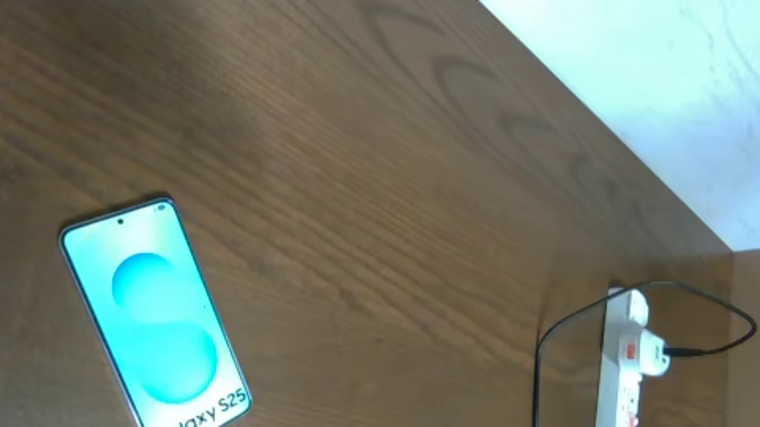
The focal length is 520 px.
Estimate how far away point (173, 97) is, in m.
0.325
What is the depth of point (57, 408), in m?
0.278
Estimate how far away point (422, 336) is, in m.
0.447
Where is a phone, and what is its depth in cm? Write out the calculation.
Position in the image: (130, 255)
Edges: (104, 347), (211, 305)
Apparent span = √((211 - 104)² + (347 - 305)²) = 115 px
Real span ≈ 6.7 cm
Distance from the camera = focal length × real span / apparent span = 520 × 6.7 / 115 = 30.3 cm
